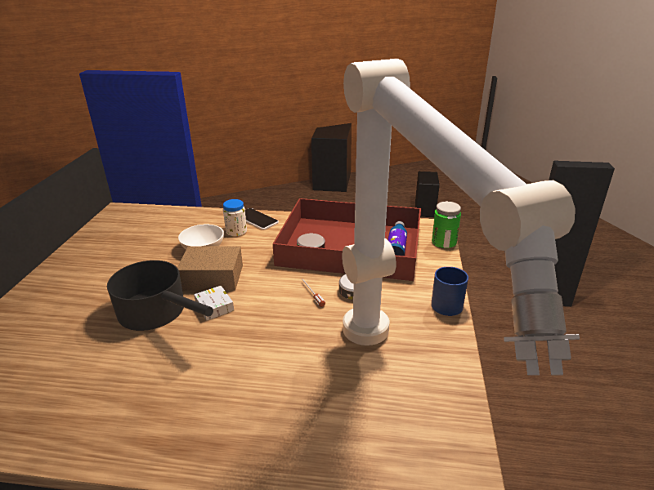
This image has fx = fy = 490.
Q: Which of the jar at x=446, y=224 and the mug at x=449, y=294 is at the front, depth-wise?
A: the mug
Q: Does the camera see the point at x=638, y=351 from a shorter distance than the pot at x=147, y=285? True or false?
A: false
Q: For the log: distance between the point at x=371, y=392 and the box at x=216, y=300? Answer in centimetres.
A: about 46.2 cm
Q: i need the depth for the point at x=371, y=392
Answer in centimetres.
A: about 101.1 cm
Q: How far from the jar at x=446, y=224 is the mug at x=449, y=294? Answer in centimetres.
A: about 32.0 cm
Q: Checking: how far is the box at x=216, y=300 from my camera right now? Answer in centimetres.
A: about 123.3 cm
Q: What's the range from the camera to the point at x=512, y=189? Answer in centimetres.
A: about 65.7 cm
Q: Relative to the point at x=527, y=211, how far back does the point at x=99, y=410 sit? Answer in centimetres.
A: about 34.6 cm
